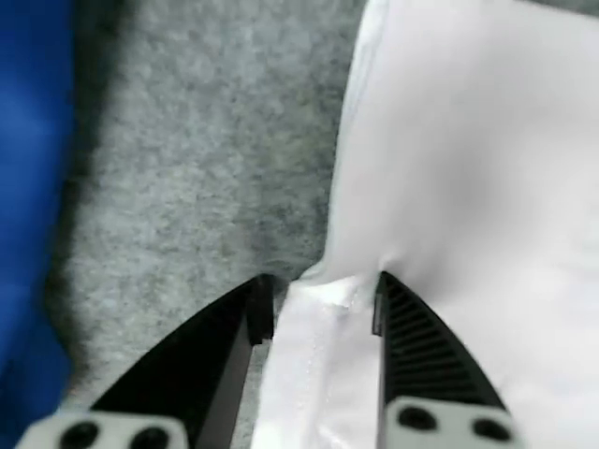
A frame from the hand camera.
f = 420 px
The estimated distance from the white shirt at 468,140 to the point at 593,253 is 51 mm.
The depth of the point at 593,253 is 109 mm.
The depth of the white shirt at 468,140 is 91 mm.
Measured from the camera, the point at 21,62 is 73 mm away.
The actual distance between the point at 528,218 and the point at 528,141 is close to 22 mm.
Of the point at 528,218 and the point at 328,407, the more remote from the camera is the point at 328,407.
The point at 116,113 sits 84 mm from the camera.
